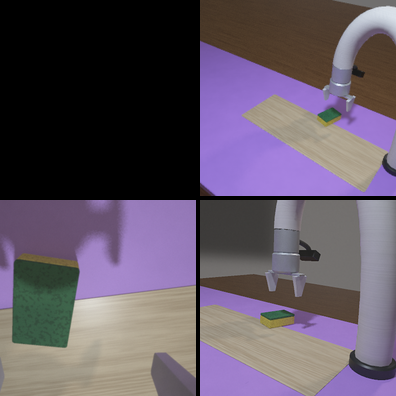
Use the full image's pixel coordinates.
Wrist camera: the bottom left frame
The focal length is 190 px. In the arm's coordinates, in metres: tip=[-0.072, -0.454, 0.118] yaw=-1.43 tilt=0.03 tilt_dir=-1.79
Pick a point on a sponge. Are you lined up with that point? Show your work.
Sponge: pixel (43, 299)
Where the gripper would land: (74, 299)
Gap right in the picture: about -0.028 m
Gap up in the picture: about 0.016 m
Picture right, in the arm's axes = (cos(yaw), sin(yaw)) = (cos(-1.43), sin(-1.43)) = (0.140, -0.990)
Picture up, in the arm's axes = (-sin(yaw), cos(yaw)) = (0.990, 0.140)
Move = gap right * picture right + gap up * picture up = -0.028 * (0.140, -0.990) + 0.016 * (0.990, 0.140) = (0.012, 0.030) m
New position = tip + move = (-0.072, -0.454) + (0.012, 0.030) = (-0.060, -0.424) m
Distance to move = sqrt(0.012^2 + 0.030^2) = 0.032 m
Lined up (within 0.02 m)? 0.032 >= 0.02, so no
